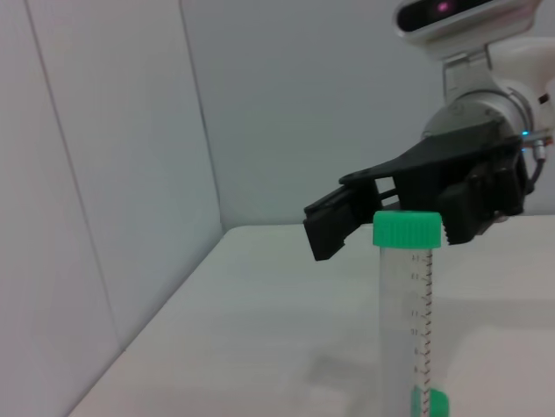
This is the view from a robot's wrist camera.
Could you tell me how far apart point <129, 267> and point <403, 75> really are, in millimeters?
The distance is about 487 millimeters.
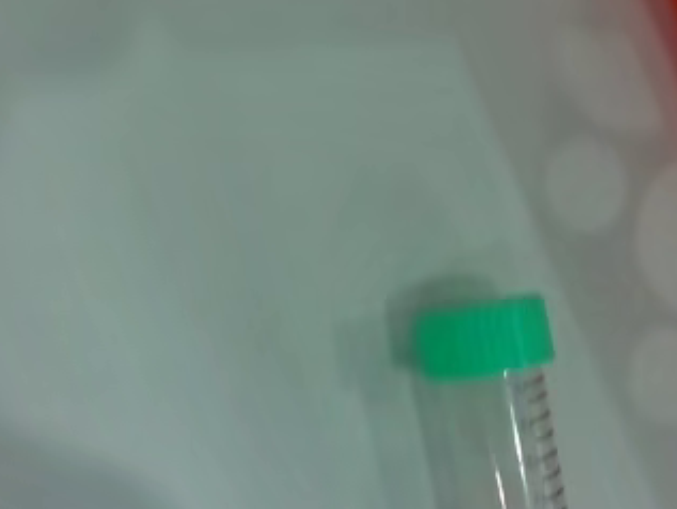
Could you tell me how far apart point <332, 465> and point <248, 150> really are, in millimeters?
The distance is about 52 millimeters.
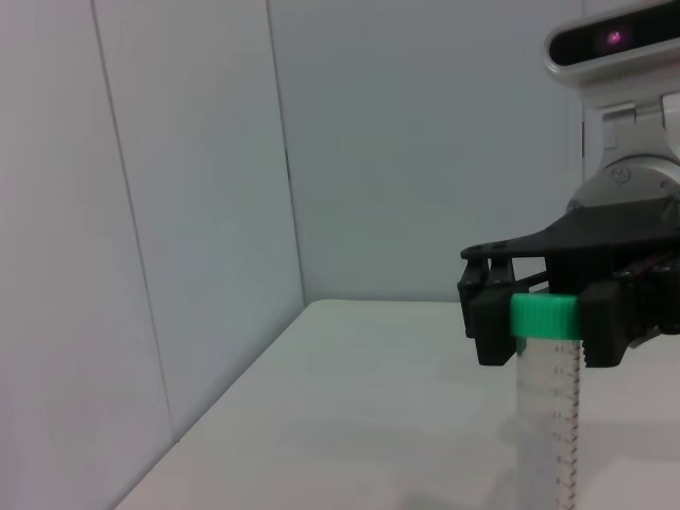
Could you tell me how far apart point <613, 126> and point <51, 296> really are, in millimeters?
The distance is about 376 millimeters.
